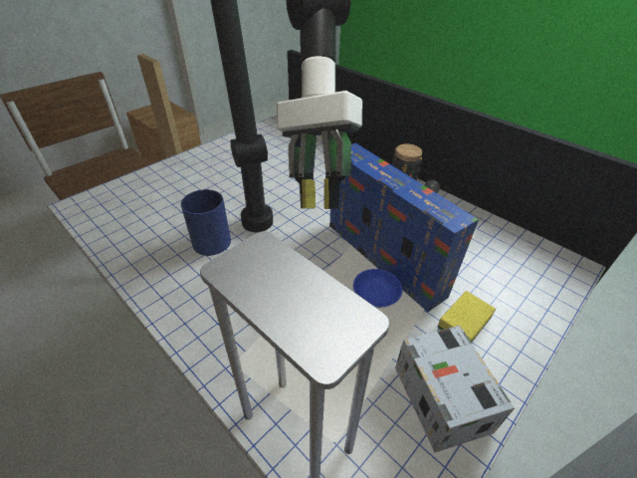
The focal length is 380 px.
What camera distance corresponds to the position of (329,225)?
0.892 m

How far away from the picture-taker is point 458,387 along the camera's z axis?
0.517m

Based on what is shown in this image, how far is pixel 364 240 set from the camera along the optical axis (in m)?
0.795

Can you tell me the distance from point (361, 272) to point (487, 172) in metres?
0.460

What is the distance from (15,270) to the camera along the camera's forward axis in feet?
6.547

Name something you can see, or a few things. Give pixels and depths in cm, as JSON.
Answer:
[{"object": "bowl", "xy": [378, 287], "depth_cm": 75.3}, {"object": "sponge", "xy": [468, 315], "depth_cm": 67.9}, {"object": "mug", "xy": [208, 224], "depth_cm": 76.2}, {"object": "box", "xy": [451, 388], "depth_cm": 51.6}]

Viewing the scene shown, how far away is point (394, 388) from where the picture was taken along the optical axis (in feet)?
1.981

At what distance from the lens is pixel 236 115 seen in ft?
2.339

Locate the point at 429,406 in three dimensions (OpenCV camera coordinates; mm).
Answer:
(153, 232, 525)

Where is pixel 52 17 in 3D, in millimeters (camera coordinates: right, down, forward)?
(-1542, -1283, 2199)

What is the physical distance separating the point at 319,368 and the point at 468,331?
0.451m

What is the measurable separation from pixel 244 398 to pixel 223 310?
19.7cm

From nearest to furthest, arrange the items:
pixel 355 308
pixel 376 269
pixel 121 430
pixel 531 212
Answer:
pixel 355 308
pixel 376 269
pixel 531 212
pixel 121 430

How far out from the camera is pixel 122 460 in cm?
134.0

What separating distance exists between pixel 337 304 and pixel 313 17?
13.11 inches

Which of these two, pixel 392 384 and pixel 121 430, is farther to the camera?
pixel 121 430

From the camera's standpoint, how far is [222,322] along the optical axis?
0.399 meters

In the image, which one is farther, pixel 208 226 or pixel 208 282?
pixel 208 226
